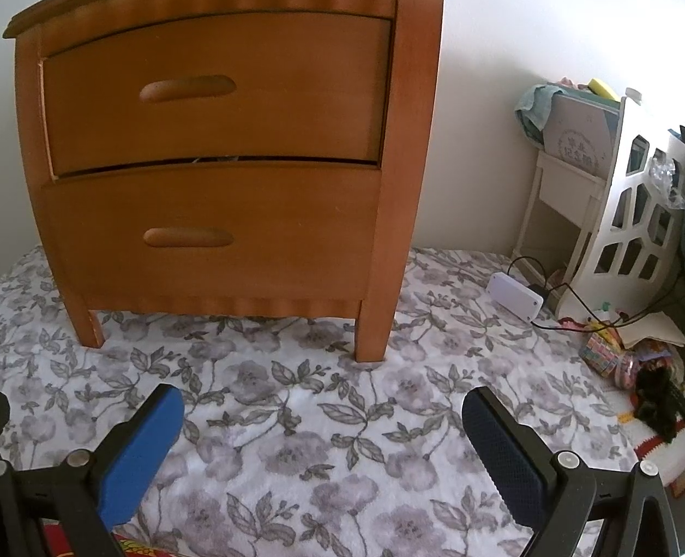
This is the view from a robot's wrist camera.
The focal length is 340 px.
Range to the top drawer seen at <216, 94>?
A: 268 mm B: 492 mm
A

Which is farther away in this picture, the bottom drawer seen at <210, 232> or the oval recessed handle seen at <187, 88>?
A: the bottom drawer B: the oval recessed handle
A

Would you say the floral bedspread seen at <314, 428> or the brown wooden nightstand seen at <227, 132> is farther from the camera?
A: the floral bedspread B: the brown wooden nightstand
A

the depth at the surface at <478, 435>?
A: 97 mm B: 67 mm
A

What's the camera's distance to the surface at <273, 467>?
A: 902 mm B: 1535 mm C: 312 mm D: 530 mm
C

